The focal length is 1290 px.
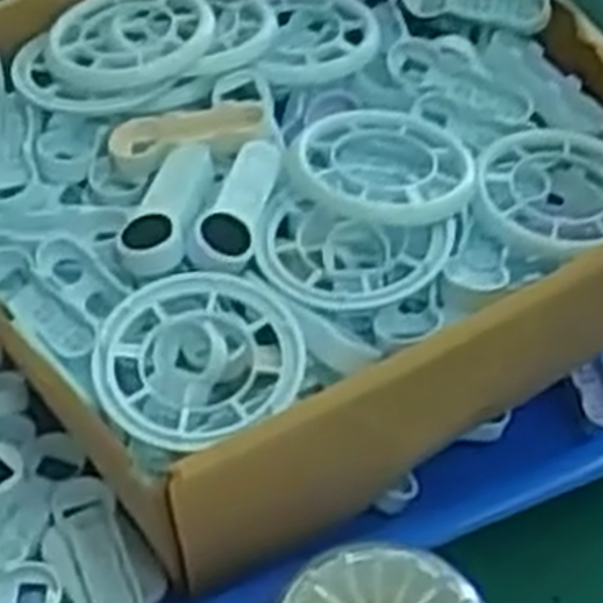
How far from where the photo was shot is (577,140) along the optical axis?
414 mm

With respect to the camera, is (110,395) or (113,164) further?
(113,164)

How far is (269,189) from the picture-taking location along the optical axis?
15.25 inches

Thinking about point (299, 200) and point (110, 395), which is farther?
point (299, 200)

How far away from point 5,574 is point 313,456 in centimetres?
10.4

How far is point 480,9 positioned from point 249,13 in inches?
3.04

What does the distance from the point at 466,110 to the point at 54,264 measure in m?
0.14

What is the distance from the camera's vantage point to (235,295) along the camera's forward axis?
36.8cm

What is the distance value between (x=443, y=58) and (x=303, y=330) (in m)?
0.12

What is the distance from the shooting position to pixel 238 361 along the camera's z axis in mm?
356

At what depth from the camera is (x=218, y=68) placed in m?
0.42

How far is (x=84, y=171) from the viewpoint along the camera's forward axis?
408 millimetres

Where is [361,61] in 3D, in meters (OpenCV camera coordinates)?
(0.019, -0.079, 0.429)

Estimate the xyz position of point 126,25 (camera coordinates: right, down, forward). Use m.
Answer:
(-0.059, -0.094, 0.439)

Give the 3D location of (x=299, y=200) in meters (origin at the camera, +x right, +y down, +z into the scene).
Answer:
(-0.001, -0.030, 0.391)

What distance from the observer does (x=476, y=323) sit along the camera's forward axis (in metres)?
0.34

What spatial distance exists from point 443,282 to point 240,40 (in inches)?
4.64

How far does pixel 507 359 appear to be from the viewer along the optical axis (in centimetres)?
35.9

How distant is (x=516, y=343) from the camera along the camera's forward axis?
1.161 feet

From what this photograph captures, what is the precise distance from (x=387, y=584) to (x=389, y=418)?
4.6 cm
